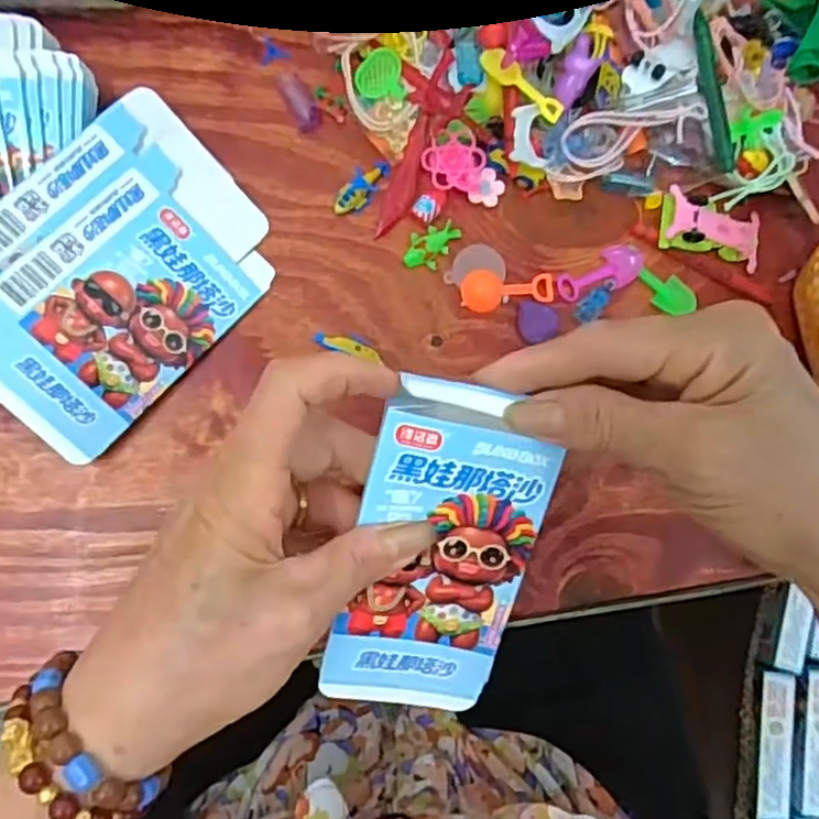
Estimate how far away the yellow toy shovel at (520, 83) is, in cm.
36.7
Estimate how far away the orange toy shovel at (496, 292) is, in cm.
38.7
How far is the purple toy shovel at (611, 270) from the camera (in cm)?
38.9
